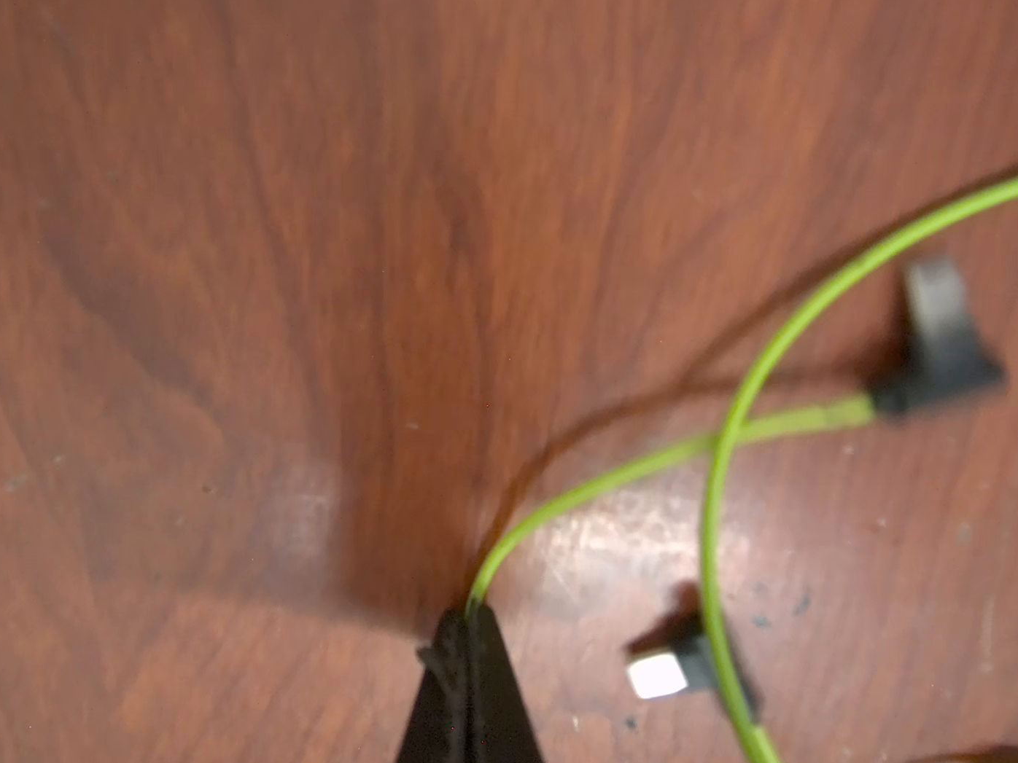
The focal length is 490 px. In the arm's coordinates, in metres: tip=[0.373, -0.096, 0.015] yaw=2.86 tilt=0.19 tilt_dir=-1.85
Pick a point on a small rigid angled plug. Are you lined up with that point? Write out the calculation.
Small rigid angled plug: pixel (949, 369)
Going straight down, the gripper lands at: (471, 614)
Offset right in the image ≈ 0.078 m
Offset up in the image ≈ 0.048 m
Image right, in the arm's axes = (cos(yaw), sin(yaw)) = (cos(2.86), sin(2.86)) = (-0.961, 0.278)
Image up, in the arm's axes = (-sin(yaw), cos(yaw)) = (-0.278, -0.961)
Move = offset right * image right + offset up * image up = 0.078 * (-0.961, 0.278) + 0.048 * (-0.278, -0.961) = (-0.088, -0.024) m
Goal = tip + move = (0.373, -0.096) + (-0.088, -0.024) = (0.285, -0.120) m
Distance to move = sqrt((-0.088)^2 + (-0.024)^2) = 0.091 m
Lined up (within 0.02 m)? 0.091 >= 0.02, so no
